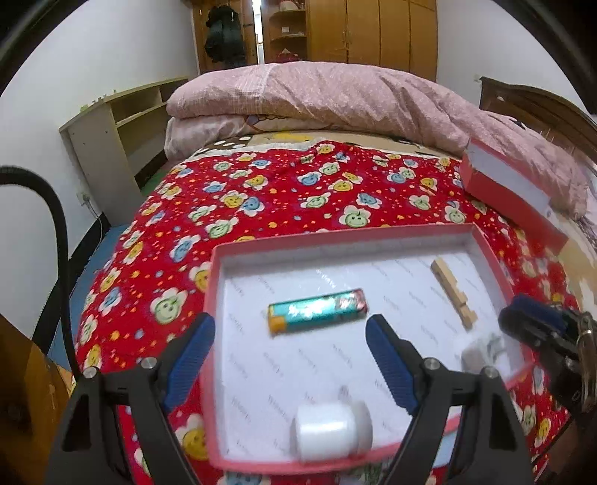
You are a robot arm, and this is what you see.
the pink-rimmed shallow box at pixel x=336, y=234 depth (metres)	0.195
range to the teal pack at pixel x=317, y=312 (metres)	0.171
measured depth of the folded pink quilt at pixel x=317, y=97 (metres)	0.512
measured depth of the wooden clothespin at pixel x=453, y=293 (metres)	0.173
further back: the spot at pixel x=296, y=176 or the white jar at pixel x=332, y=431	spot at pixel x=296, y=176
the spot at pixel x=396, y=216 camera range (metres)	0.261
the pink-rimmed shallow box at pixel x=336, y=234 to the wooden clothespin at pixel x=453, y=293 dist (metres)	0.129
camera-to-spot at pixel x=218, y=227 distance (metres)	0.261
